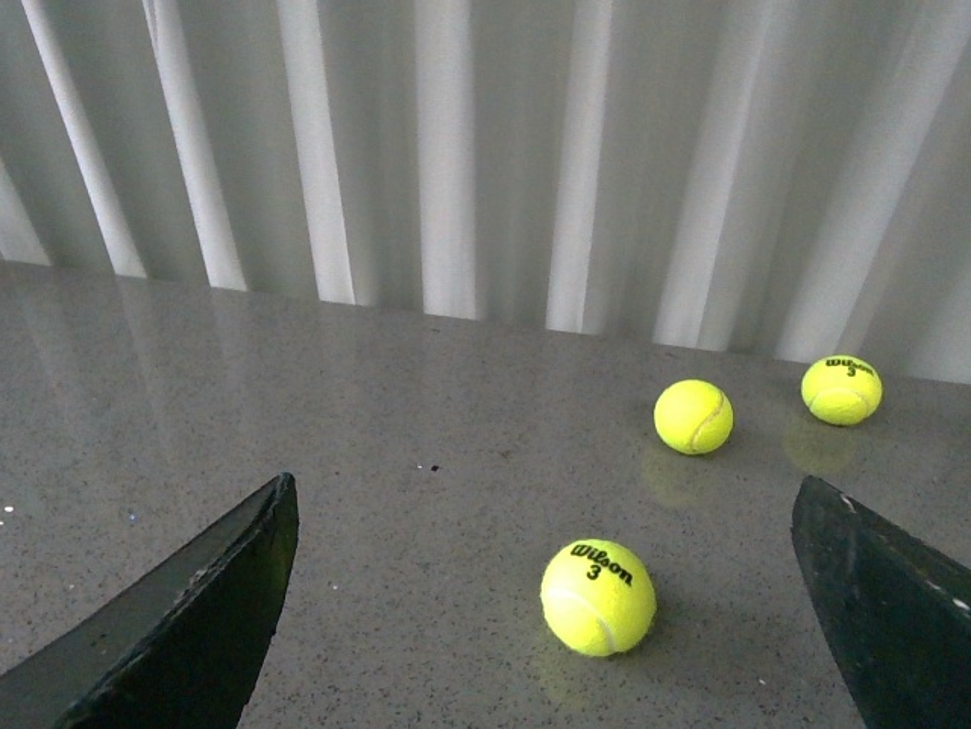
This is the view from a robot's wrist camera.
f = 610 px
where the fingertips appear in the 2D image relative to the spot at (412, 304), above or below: Below.
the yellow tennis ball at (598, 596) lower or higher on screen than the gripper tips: Lower.
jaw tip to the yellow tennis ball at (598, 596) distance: 0.270 metres.
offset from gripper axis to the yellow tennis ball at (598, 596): 0.056 metres right; 0.212 metres down.
